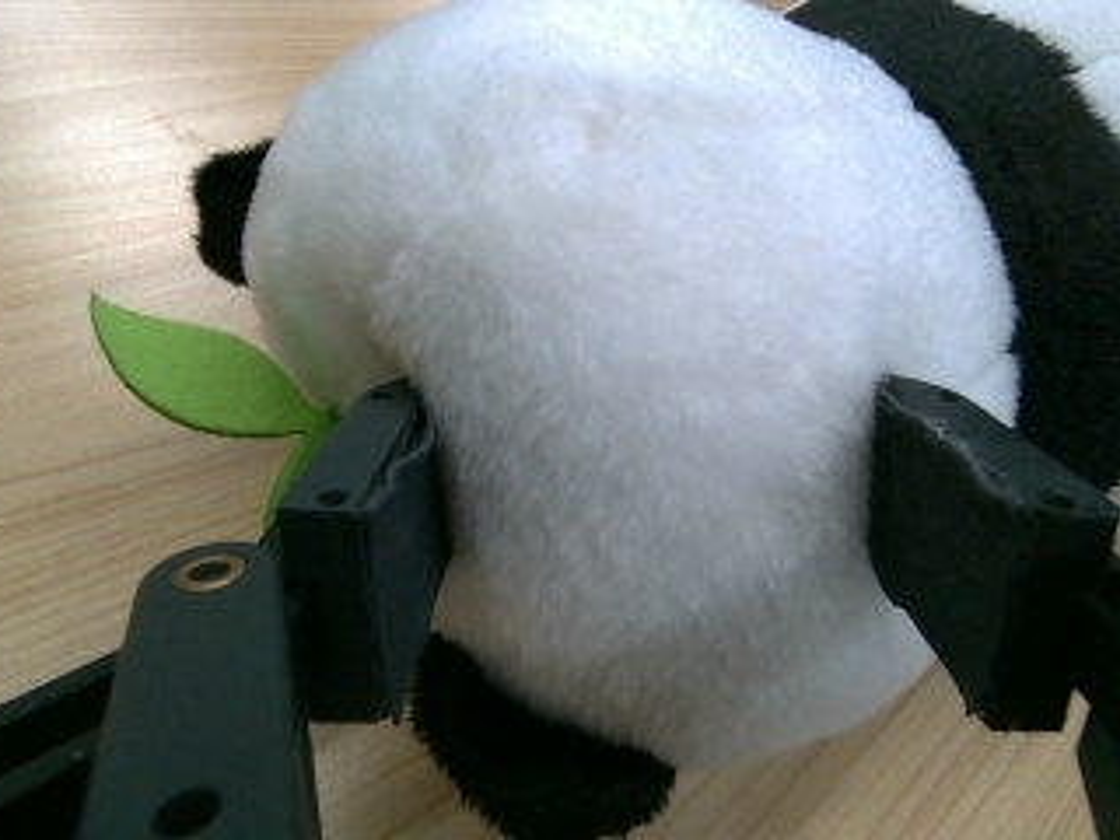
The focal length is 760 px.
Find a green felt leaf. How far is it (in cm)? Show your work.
Position in the image: (197, 372)
Opposite edges: (173, 418), (248, 344)
Apparent size = sqrt((248 - 173)^2 + (418 - 344)^2) = 105 px
Actual size: about 2.5 cm
Distance = focal length * actual size / apparent size = 760 * 2.5 / 105 = 18.1 cm
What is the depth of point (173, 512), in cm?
15.5
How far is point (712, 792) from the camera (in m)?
0.150
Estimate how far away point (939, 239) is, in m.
0.107
